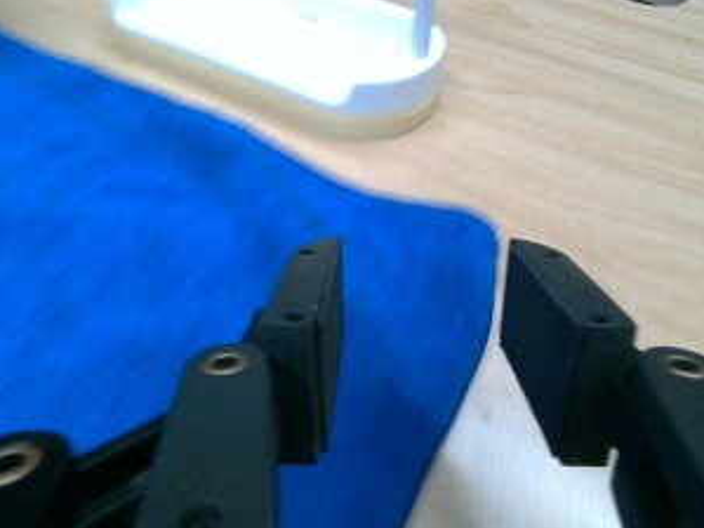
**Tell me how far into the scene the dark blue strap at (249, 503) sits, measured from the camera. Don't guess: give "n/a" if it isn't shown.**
n/a

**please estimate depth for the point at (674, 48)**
24.9 cm

